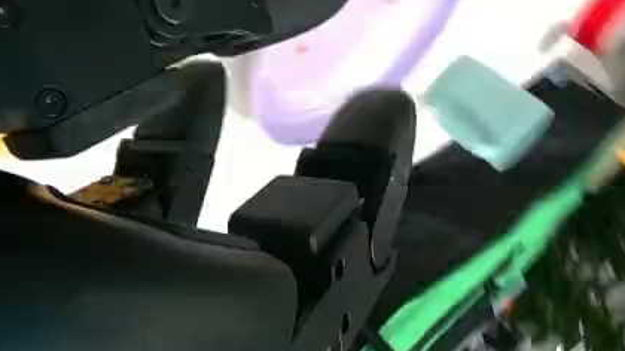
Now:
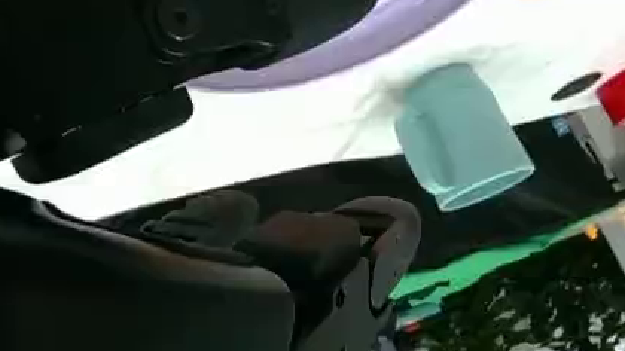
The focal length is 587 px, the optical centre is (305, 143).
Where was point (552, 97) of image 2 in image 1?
[539, 50]
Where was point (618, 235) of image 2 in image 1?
out of view
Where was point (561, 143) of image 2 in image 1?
[567, 91]
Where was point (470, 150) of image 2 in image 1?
[497, 114]
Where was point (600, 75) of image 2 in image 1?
[566, 20]
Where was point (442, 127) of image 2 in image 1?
[468, 106]
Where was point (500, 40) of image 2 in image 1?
[481, 28]
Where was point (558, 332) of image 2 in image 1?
out of view
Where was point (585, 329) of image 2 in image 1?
out of view
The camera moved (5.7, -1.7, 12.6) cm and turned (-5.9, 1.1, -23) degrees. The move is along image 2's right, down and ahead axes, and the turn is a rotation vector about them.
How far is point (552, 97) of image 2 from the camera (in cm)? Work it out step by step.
In image 1: (539, 50)
Lens distortion: small
With the camera's turn undone = (539, 50) rotated by (5.9, -1.1, 23) degrees = (559, 88)
Shift in y = 88 − 97 = -9 px, too small to triangulate
Depth by eye ≈ 67.0 cm
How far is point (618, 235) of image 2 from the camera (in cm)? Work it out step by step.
In image 1: out of view, so can't triangulate
Depth by eye ≈ 239.2 cm
